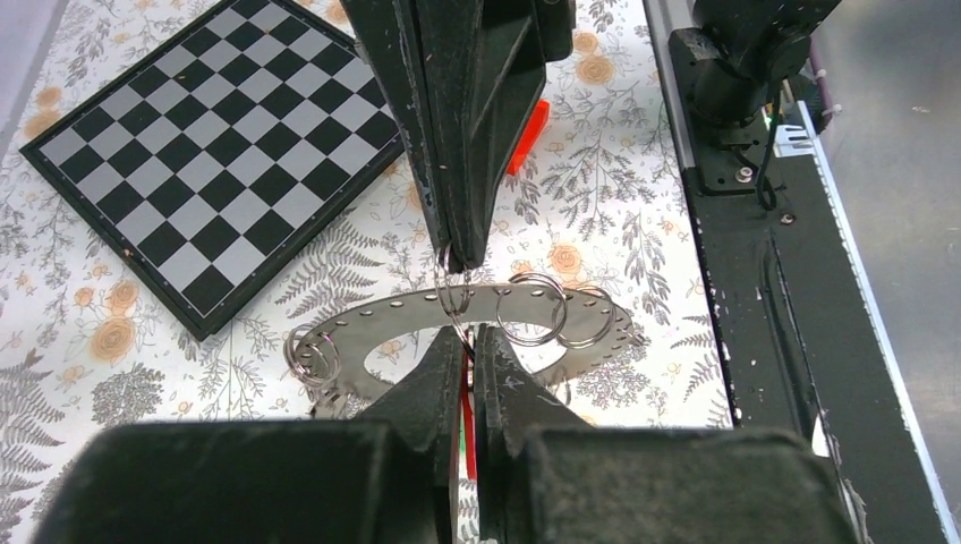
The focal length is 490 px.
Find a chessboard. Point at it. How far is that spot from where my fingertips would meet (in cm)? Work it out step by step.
Where the fingertips would meet: at (475, 338), depth: about 14.9 cm
Chessboard: at (221, 150), depth: about 47.8 cm
Forward = object depth - fingertip depth = 47.8 - 14.9 = 32.9 cm
Right of the fingertips: about -25.6 cm
Down from the fingertips: about -14.4 cm
Total distance = sqrt(forward^2 + right^2 + down^2) = sqrt(32.9^2 + (-25.6)^2 + (-14.4)^2) = 44.1 cm
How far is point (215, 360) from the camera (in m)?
0.417
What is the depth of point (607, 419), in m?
0.377
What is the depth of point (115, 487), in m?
0.030
